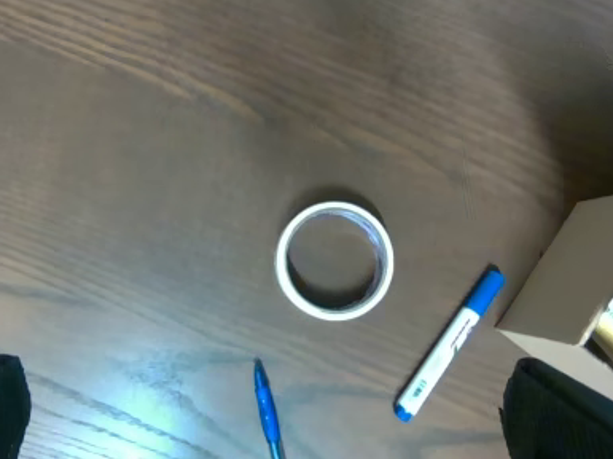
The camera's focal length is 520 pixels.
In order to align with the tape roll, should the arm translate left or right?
right

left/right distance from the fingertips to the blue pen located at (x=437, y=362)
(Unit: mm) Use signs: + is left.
-137

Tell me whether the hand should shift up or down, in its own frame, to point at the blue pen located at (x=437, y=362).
down

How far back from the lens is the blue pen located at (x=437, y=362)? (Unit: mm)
404

